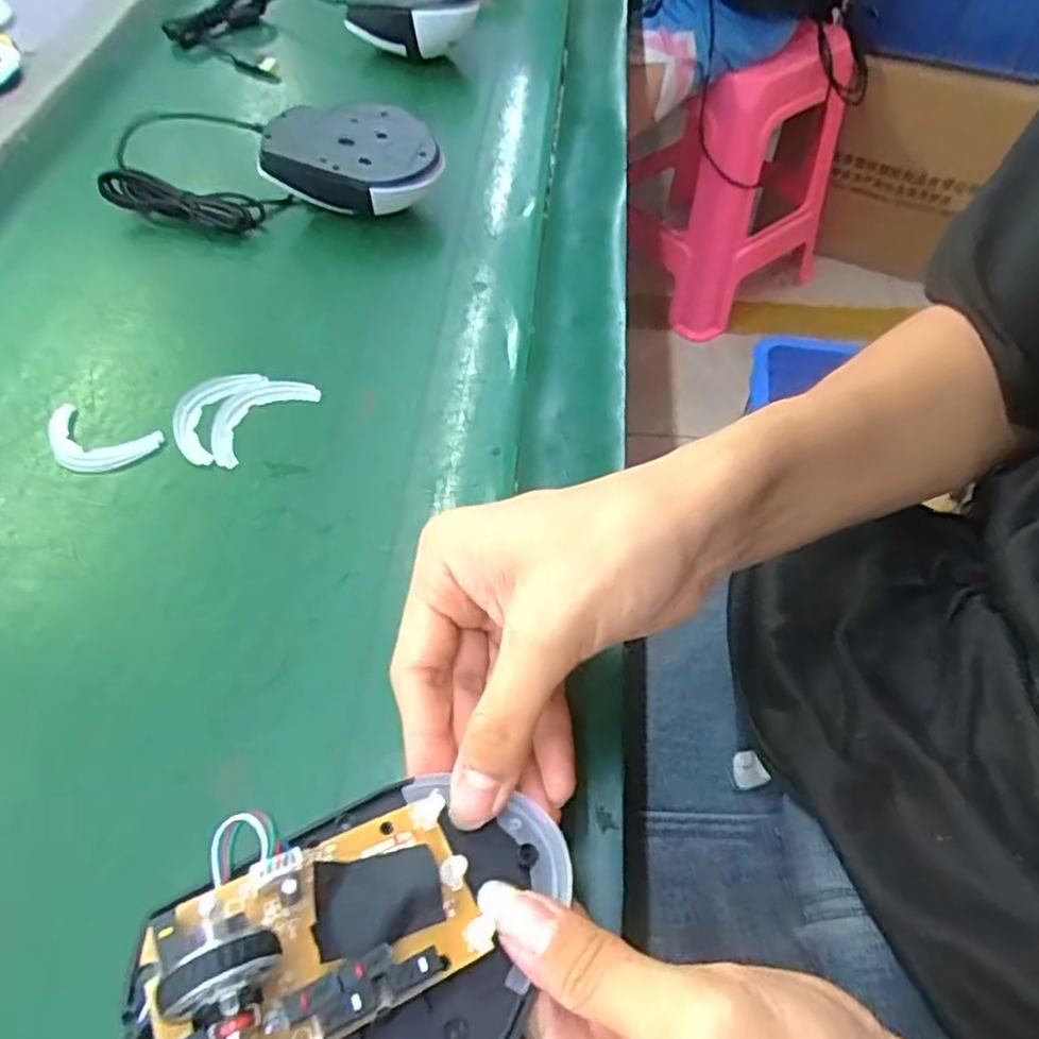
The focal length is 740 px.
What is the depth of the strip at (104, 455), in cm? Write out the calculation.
Endpoints: (50, 416), (159, 450)
Actual span ~ 5.8 cm
Span in the image = sqrt((159 - 50)**2 + (450 - 416)**2) = 114 px
Distance = focal length * actual span / span in the image = 740 * 5.8 / 114 = 37.6 cm
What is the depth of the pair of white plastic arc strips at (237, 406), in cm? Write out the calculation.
Endpoints: (192, 465), (300, 382)
Actual span ~ 7.1 cm
Span in the image = sqrt((300 - 192)**2 + (465 - 382)**2) = 136 px
Distance = focal length * actual span / span in the image = 740 * 7.1 / 136 = 38.6 cm
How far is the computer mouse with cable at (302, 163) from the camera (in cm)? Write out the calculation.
Endpoints: (97, 180), (445, 163)
Actual span ~ 22.5 cm
Span in the image = sqrt((445 - 97)**2 + (180 - 163)**2) = 348 px
Distance = focal length * actual span / span in the image = 740 * 22.5 / 348 = 47.8 cm
